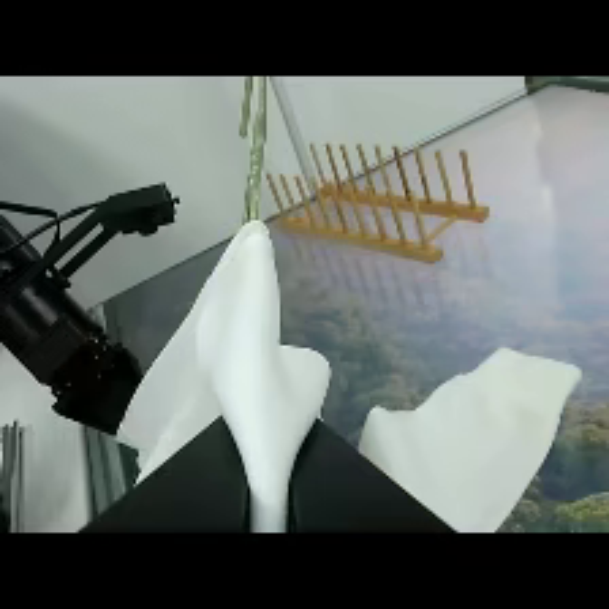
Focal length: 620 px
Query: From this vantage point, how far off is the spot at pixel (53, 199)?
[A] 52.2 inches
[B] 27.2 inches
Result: [A] 52.2 inches
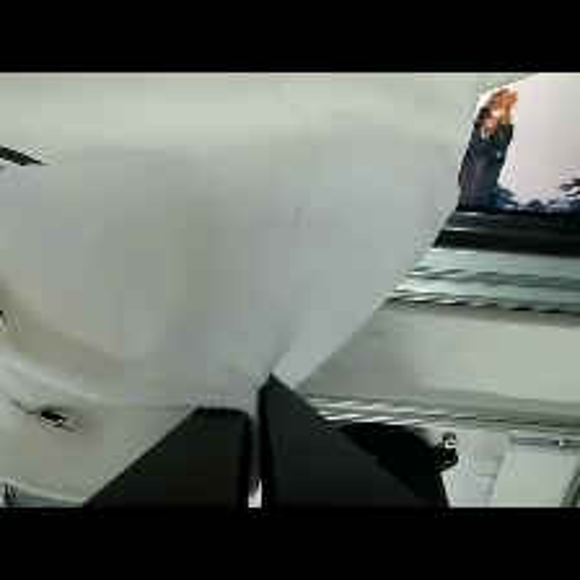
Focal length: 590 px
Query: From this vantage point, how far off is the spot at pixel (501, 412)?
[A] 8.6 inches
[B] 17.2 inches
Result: [B] 17.2 inches
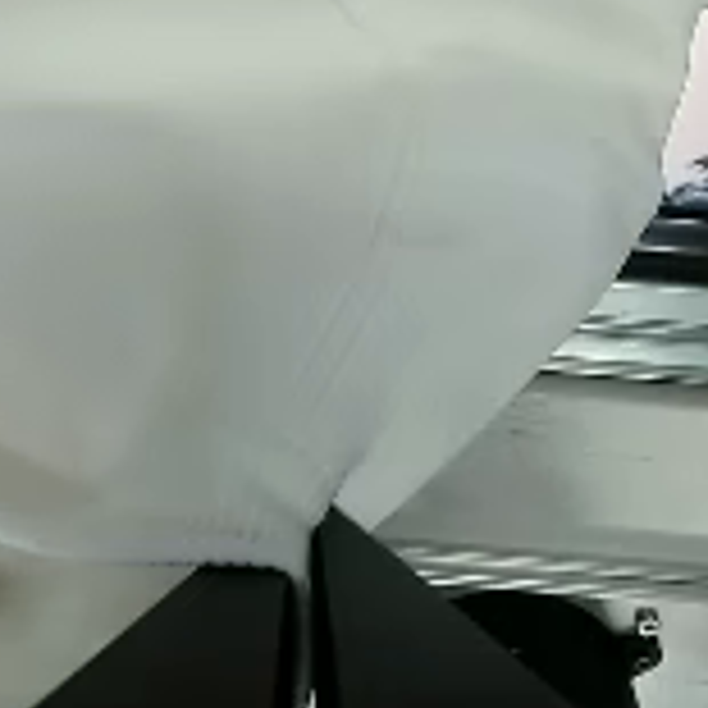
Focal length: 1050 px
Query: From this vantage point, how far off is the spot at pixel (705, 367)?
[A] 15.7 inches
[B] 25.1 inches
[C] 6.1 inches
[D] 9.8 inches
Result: [A] 15.7 inches
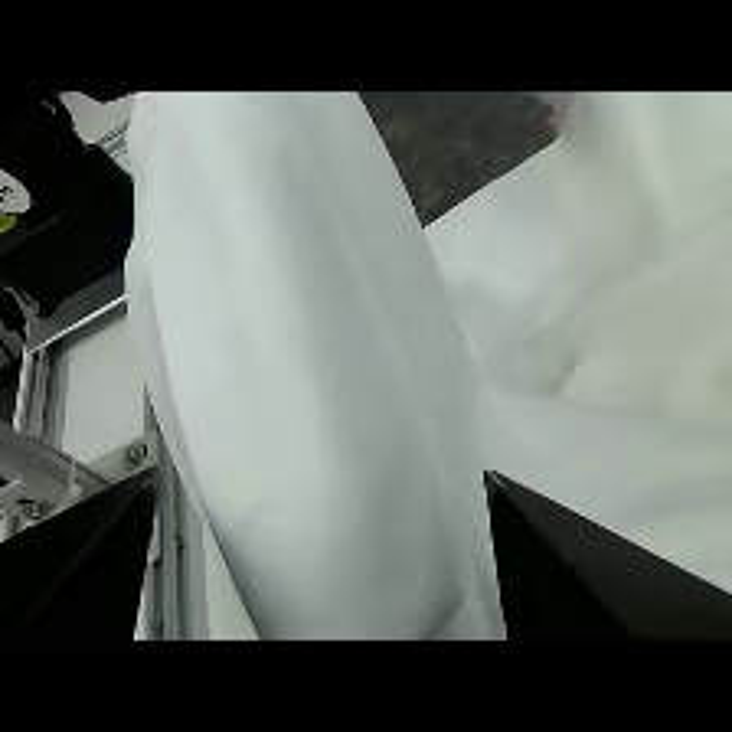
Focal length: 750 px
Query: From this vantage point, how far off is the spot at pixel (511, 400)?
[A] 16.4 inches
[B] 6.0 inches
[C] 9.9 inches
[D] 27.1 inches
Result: [A] 16.4 inches
